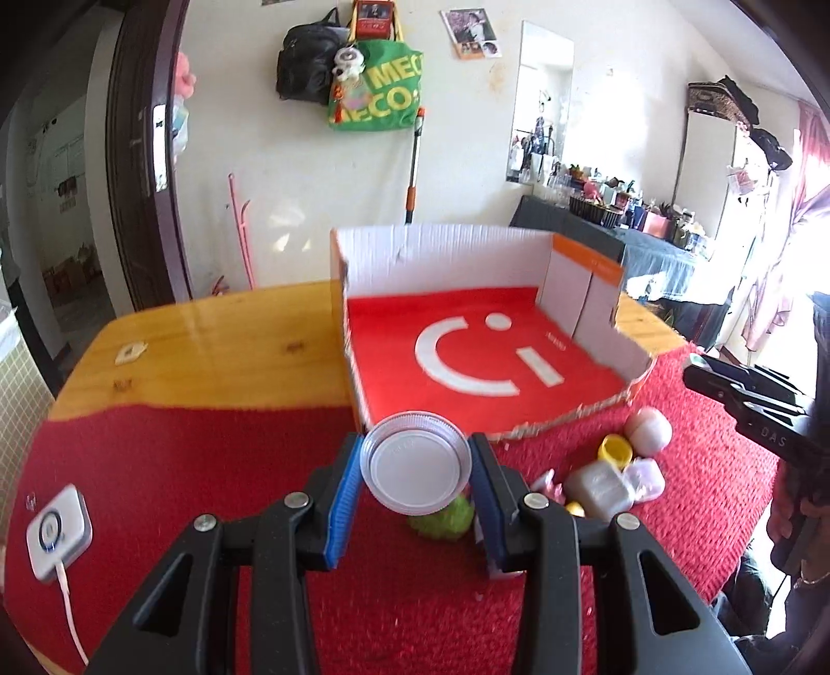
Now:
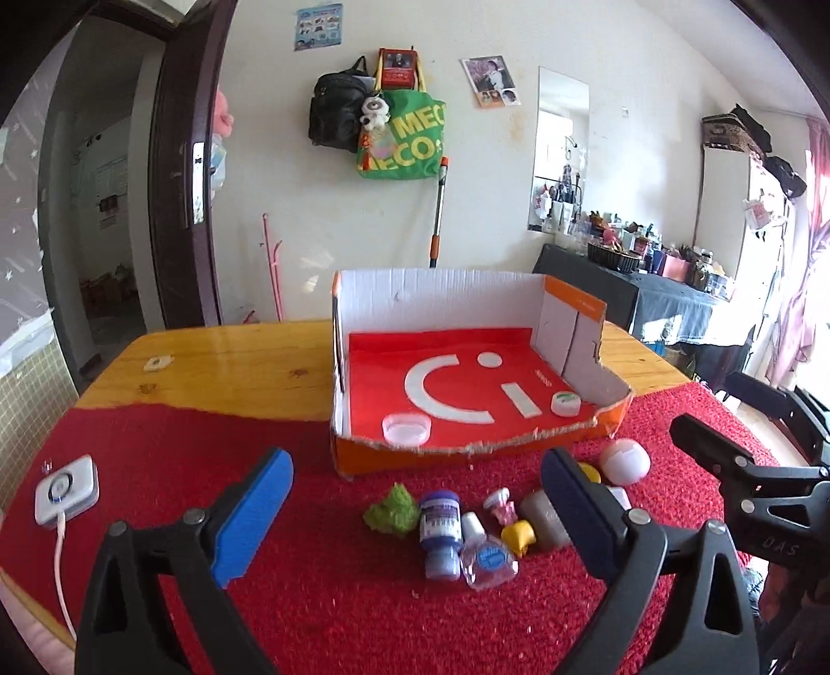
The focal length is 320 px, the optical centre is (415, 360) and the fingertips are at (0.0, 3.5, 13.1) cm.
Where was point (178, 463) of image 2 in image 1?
[174, 477]
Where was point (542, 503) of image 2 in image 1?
[587, 482]
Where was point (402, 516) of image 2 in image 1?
[457, 518]
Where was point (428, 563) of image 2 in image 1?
[491, 564]
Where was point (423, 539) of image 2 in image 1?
[480, 539]
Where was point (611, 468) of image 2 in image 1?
[640, 440]
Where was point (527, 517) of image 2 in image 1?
[576, 498]
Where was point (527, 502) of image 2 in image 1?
[573, 483]
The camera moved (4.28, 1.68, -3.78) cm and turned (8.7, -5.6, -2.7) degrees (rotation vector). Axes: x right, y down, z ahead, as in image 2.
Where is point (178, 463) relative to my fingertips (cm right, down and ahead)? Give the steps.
Match in image 1: (174, 477)
Lens distortion: significant, but it mostly cancels in the depth
With the camera's turn undone = (174, 477) rotated by (-8.7, 5.6, 2.7) degrees = (200, 514)
Disparity in y = 514 - 463 = 51 px
Pixels from centre = 514 - 360 = 154 px
Depth = (focal length * move down - pixels from centre * move ahead) / disparity = (320 * 1.68 - 154 * (-3.78)) / 51 = (537.6 - (-582.12)) / 51 = 1119.72 / 51 = 22.0 cm
Right of the camera: about -21.6 cm
Down from the camera: about 9.4 cm
From the fingertips = (right, down, depth) - fingertips = (-21.6, 9.4, 22.0) - (0.0, 3.5, 13.1) = (-21.6, 5.9, 8.9) cm
If I closed now, would that point be between the fingertips? no
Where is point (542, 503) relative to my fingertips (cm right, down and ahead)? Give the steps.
Match in image 1: (587, 482)
Lens distortion: too large to triangulate
Depth by eye: about 19.8 cm
Right of the camera: about 9.0 cm
Down from the camera: about 10.2 cm
From the fingertips = (right, down, depth) - fingertips = (9.0, 10.2, 19.8) - (0.0, 3.5, 13.1) = (9.0, 6.7, 6.7) cm
If I closed now, would that point be between the fingertips? no
